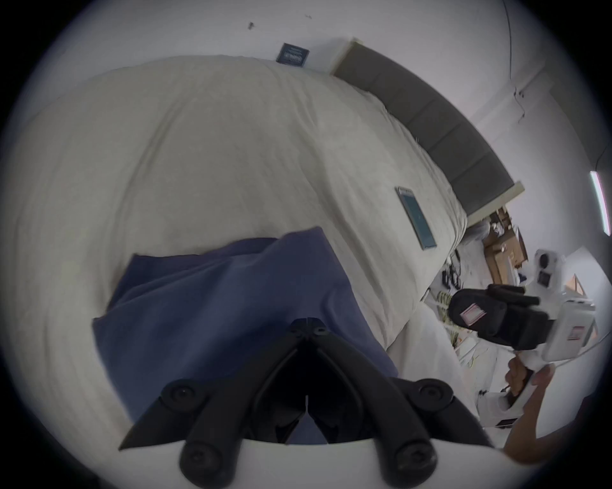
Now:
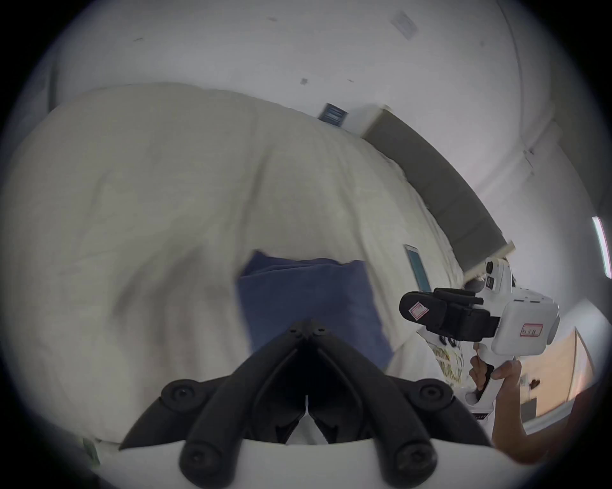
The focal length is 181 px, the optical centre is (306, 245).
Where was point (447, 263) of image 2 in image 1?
[449, 206]
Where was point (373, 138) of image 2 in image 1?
[344, 73]
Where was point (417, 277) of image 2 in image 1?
[416, 227]
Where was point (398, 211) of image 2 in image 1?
[382, 147]
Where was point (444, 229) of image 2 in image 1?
[440, 166]
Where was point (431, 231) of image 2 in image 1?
[426, 170]
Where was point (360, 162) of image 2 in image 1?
[326, 95]
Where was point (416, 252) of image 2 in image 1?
[411, 196]
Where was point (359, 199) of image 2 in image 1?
[325, 134]
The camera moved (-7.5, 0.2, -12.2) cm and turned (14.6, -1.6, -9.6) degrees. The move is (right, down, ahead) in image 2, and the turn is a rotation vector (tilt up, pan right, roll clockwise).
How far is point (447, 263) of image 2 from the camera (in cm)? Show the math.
Match in image 1: (449, 206)
Lens distortion: too large to triangulate
Estimated depth ≈ 64.5 cm
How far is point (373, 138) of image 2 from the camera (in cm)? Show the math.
Match in image 1: (344, 73)
Lens distortion: too large to triangulate
Estimated depth ≈ 106.9 cm
